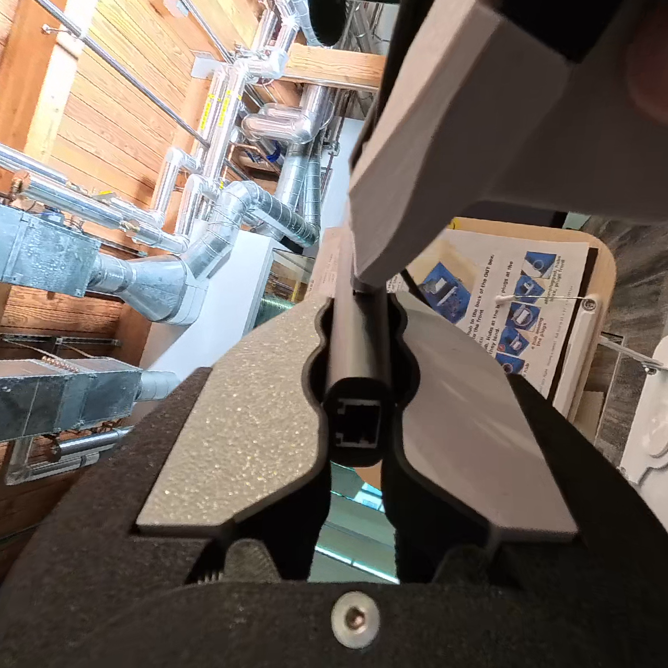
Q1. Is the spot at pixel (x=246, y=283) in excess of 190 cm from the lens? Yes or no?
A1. Yes

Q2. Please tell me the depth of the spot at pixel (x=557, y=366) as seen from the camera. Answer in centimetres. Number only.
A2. 40.2

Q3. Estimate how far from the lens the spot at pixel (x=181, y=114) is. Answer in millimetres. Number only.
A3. 3314

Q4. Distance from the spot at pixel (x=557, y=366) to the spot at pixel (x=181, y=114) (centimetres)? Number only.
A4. 366.5

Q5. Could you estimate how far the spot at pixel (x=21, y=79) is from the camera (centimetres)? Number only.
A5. 214.5

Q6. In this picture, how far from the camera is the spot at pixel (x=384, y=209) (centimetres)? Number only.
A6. 7.4

